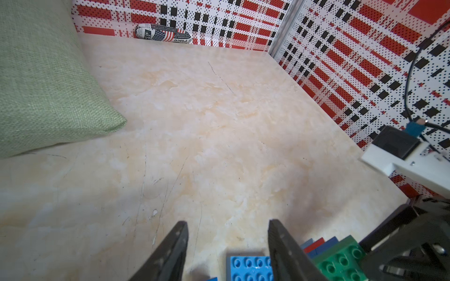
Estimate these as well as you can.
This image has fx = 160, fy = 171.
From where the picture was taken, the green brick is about 17.6 centimetres away.
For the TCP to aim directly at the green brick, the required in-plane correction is 12.2 centimetres right and 10.7 centimetres down.
